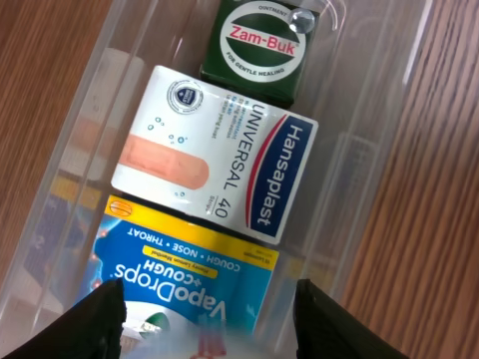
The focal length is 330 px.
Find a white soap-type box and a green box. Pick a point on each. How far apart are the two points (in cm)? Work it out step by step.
White soap-type box: pixel (214, 158), depth: about 19.3 cm
Green box: pixel (255, 54), depth: about 20.7 cm
Gap across the image: about 7.3 cm
Depth gap = 20.7 - 19.3 = 1.4 cm
Distance = sqrt(gap across the image^2 + depth gap^2) = sqrt(7.3^2 + 1.4^2) = 7.4 cm
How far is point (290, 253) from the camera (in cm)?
23.2
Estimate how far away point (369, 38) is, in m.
0.241
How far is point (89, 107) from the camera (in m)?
0.235
